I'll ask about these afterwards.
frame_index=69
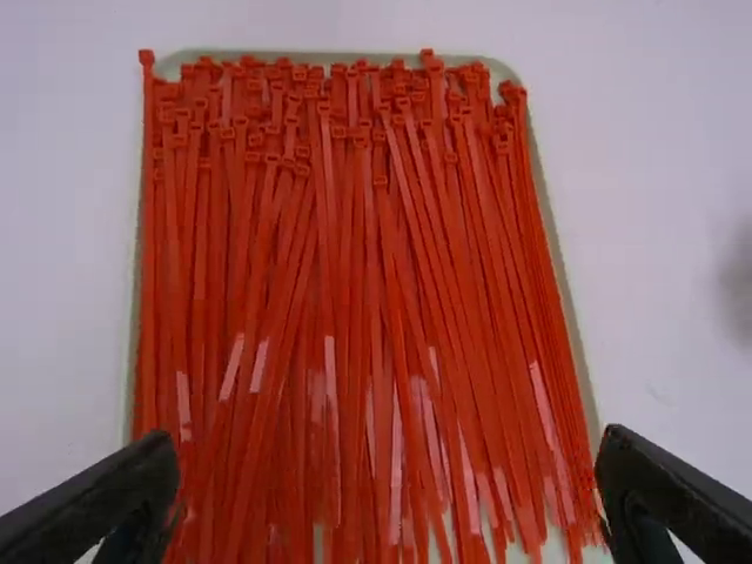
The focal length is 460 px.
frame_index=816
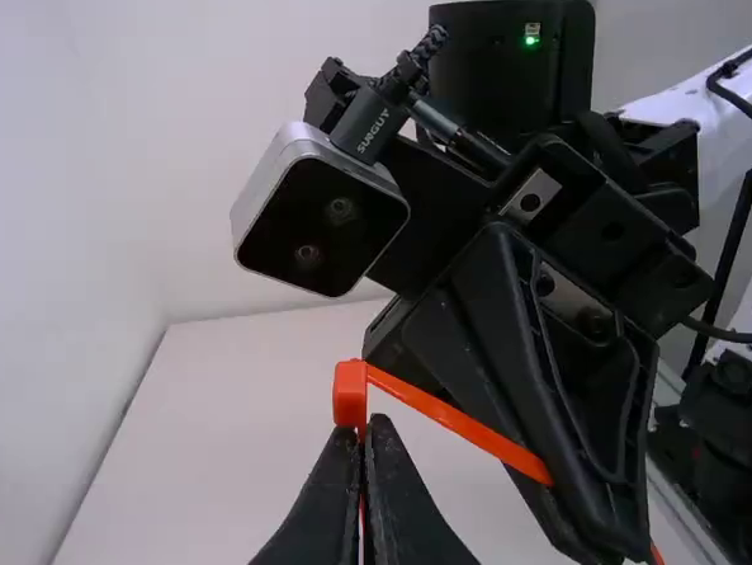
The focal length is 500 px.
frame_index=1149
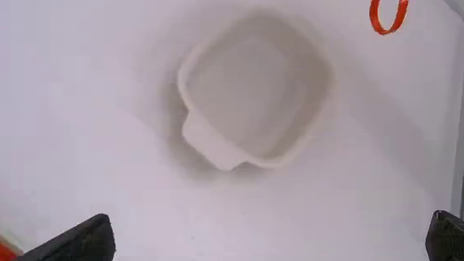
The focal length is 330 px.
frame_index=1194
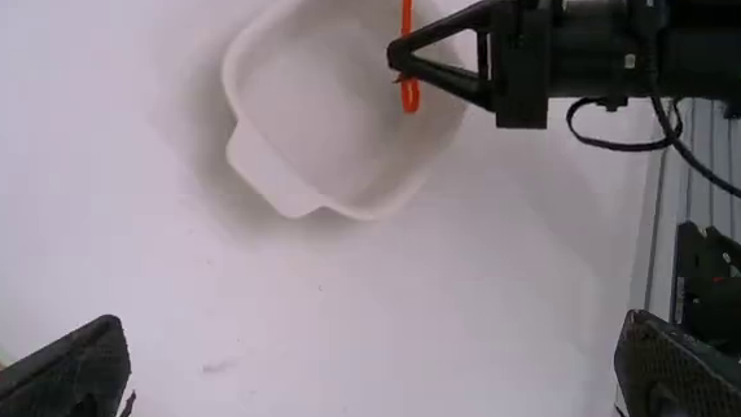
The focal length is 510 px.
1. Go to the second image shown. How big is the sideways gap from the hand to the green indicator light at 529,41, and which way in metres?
right: 0.07
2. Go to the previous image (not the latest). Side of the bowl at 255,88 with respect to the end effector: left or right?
left
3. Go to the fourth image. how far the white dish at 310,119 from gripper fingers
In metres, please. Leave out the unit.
0.26
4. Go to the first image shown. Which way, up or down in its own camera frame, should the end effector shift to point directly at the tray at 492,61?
up
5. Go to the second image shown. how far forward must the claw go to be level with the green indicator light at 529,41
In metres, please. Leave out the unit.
0.15
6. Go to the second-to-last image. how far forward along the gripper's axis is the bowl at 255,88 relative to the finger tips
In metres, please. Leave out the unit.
0.28
